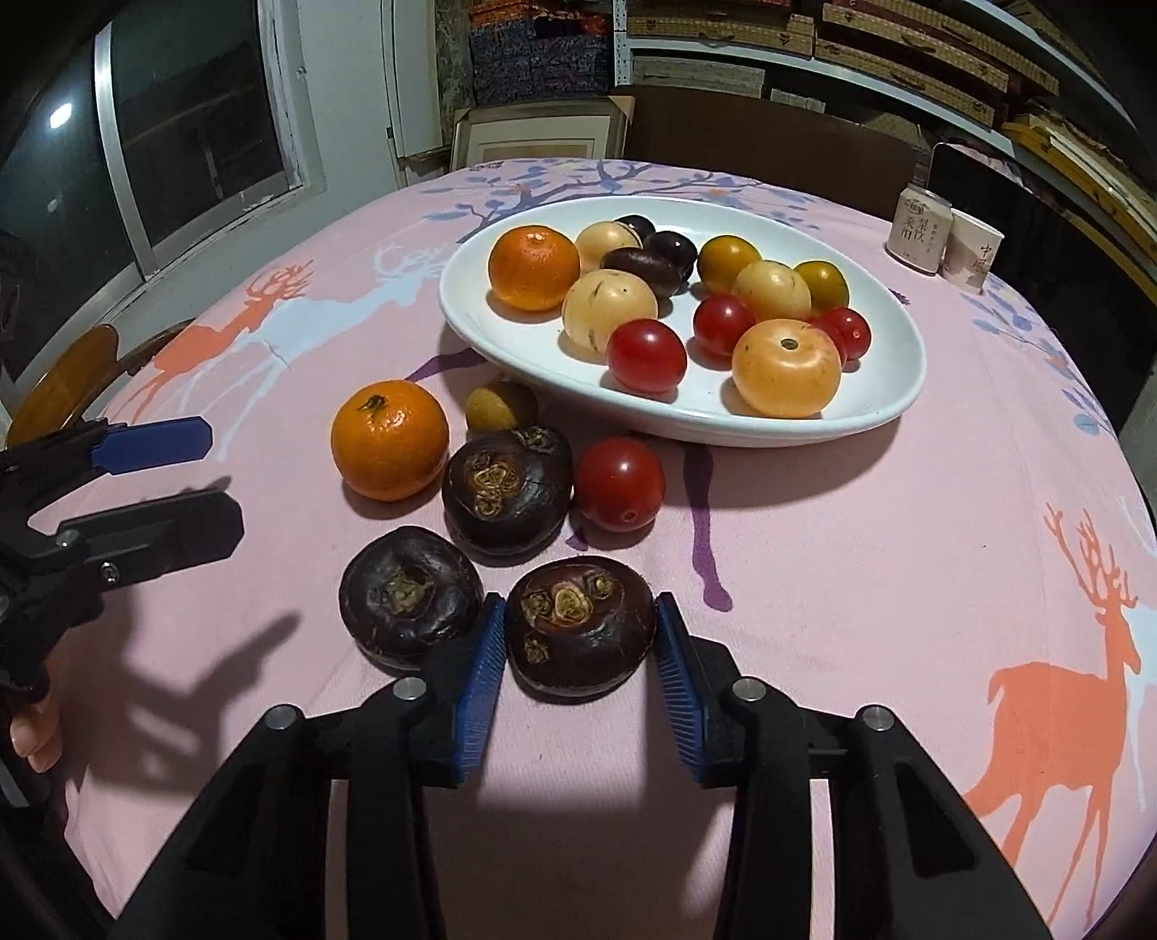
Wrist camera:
Please state how far the small yellow-green fruit at column 500, row 406 has to travel left/right, up/down and forward/back, in directions relative to the camera, to get to the white oval plate at column 889, row 404. Use cm. No need to be exact.
=> Right by 14 centimetres, up by 0 centimetres, back by 2 centimetres.
Moving the white oval plate at column 889, row 404 horizontally to reach the cherry tomato at column 619, row 482: right or left?
=> Left.
I need to know whether the cherry tomato at column 619, row 482 is too wide for fingers that open to 1.6 centimetres. Is it?
=> Yes.
